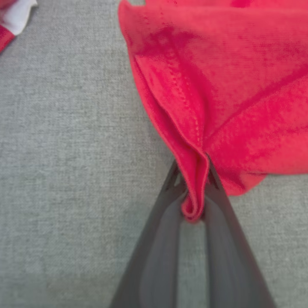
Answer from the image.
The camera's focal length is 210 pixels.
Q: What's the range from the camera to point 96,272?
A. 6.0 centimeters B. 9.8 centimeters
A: B.
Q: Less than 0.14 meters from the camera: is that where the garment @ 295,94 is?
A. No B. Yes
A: B.
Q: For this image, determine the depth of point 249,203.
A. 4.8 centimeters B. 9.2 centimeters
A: B.
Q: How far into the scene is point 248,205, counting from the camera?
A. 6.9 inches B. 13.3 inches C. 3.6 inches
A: C.
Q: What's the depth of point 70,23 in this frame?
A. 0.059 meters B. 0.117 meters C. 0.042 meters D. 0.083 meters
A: B.
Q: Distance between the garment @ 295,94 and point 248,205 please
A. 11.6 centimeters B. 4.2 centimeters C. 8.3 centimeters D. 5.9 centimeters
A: D.
